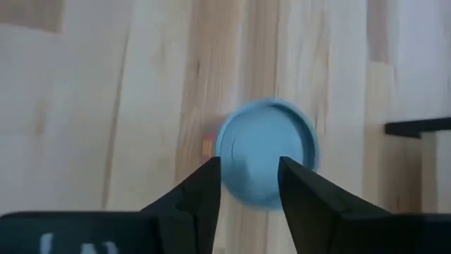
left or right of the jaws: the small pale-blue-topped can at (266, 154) right
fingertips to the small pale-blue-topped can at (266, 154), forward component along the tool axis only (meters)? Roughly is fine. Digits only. 0.03
